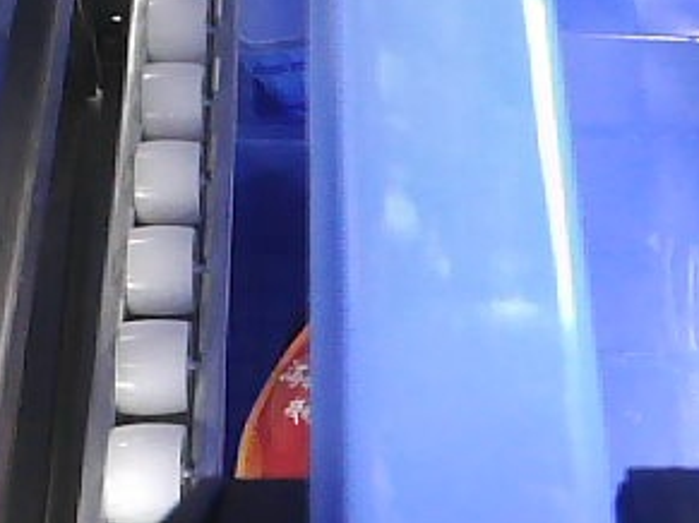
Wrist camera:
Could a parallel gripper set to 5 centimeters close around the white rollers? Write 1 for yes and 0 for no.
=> 1
